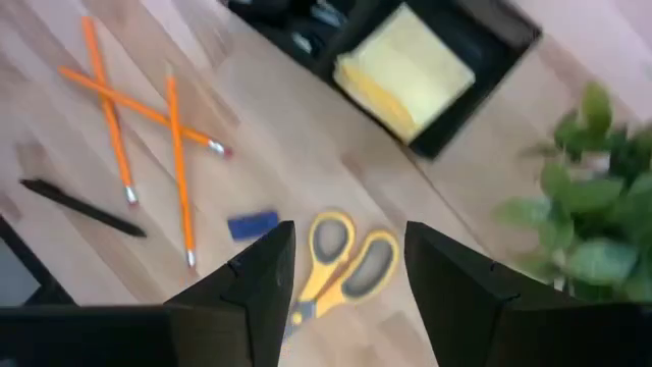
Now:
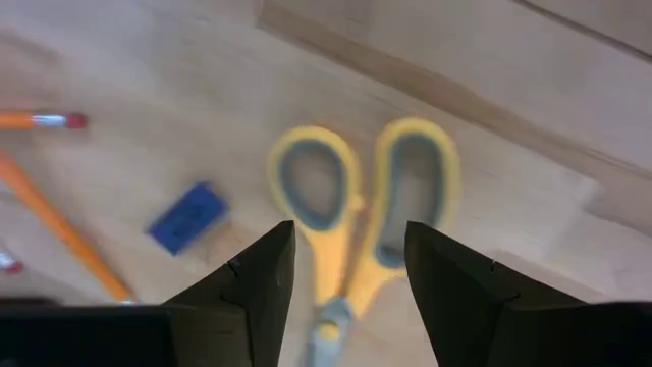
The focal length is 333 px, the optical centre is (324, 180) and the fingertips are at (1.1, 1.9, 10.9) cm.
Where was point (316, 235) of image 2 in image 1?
[318, 264]
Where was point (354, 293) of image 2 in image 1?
[321, 302]
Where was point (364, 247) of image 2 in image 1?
[337, 281]
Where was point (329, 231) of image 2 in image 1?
[325, 265]
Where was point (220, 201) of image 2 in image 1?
[277, 224]
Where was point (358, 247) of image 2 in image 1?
[334, 280]
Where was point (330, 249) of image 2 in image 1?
[321, 275]
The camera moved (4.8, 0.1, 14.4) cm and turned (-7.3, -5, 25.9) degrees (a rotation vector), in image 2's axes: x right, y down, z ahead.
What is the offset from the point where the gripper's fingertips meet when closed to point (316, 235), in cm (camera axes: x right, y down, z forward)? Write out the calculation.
In image 1: (318, 264)
Lens distortion: small
Corrected for the turn = (318, 264) rotated by (7.3, 5, -25.9) degrees = (373, 210)
Shift in x = 373 - 316 = 57 px
Pixels from centre = 373 - 324 = 49 px
Depth = (focal length × move right - pixels from centre × move ahead) / shift = (333 × 4.8 - 49 × 14.4) / 57 = (1598.4 - 705.6) / 57 = 892.8 / 57 = 15.7 cm
Right of the camera = (x - centre x) × depth / focal length = (316 - 324) × 15.7 / 333 = -0.4 cm
Down from the camera = (y - centre y) × depth / focal length = (235 - 180) × 15.7 / 333 = 2.6 cm
From the fingertips = (right, down, depth) - fingertips = (-0.4, 2.6, 15.7) - (1.1, 1.9, 10.9) = (-1.5, 0.7, 4.8) cm
Would the fingertips close on that exact spot? no
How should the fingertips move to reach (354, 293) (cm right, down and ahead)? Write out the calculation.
In image 1: (321, 302)
Lens distortion: small
Corrected for the turn = (321, 302) rotated by (7.3, 5, -25.9) degrees = (392, 241)
Shift in y = 241 - 293 = -52 px
Pixels from centre = 241 - 180 = 61 px
Depth = (focal length × move down - pixels from centre × move ahead) / shift = (333 × 0.1 - 61 × 14.4) / (-52) = (33.3 - 878.4) / (-52) = -845.1 / (-52) = 16.3 cm
Right of the camera = (x - centre x) × depth / focal length = (354 - 324) × 16.3 / 333 = 1.5 cm
Down from the camera = (y - centre y) × depth / focal length = (293 - 180) × 16.3 / 333 = 5.5 cm
From the fingertips = (right, down, depth) - fingertips = (1.5, 5.5, 16.3) - (1.1, 1.9, 10.9) = (0.4, 3.6, 5.4) cm
Would the fingertips close on that exact spot? no
